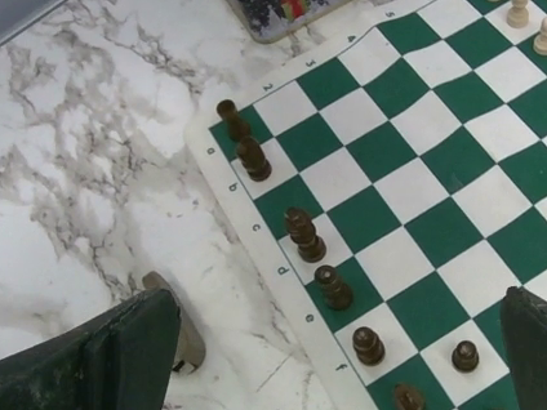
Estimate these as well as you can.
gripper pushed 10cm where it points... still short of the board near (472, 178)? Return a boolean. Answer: True
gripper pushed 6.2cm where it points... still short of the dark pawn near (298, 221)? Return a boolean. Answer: True
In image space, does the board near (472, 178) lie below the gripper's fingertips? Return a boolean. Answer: False
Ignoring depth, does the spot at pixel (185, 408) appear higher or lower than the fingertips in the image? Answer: Lower
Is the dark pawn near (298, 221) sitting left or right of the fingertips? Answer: left
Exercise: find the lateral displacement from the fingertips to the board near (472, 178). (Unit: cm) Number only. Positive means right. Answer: 8.2
